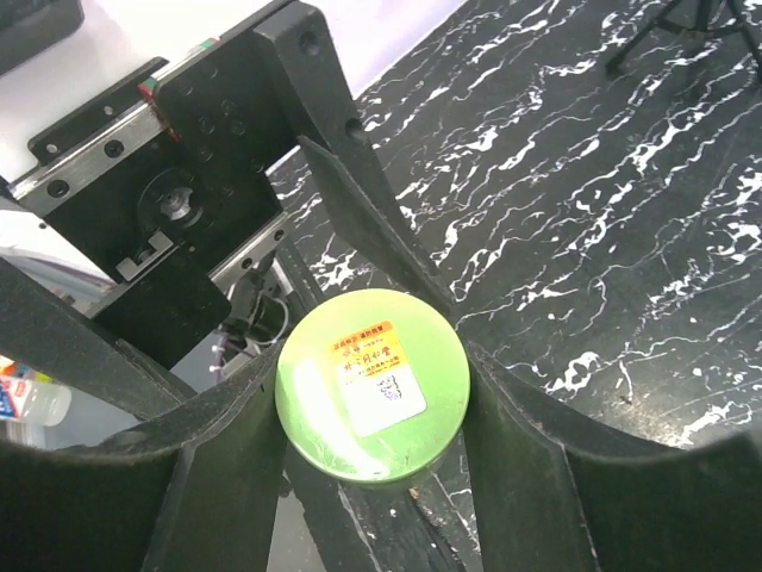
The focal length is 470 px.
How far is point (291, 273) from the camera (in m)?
0.670
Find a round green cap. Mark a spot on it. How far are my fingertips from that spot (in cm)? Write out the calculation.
Where the fingertips would meet: at (376, 353), depth ≈ 14.9 cm
Round green cap: at (374, 381), depth ≈ 11.5 cm
Forward = object depth - fingertip depth = 11.5 - 14.9 = -3.4 cm
Right of the fingertips ≈ 0.0 cm
Down from the fingertips ≈ 0.3 cm
Straight-line distance = √(forward² + right² + down²) = √((-3.4)² + 0.0² + 0.3²) = 3.4 cm
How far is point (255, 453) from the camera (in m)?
0.100
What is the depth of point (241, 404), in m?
0.093
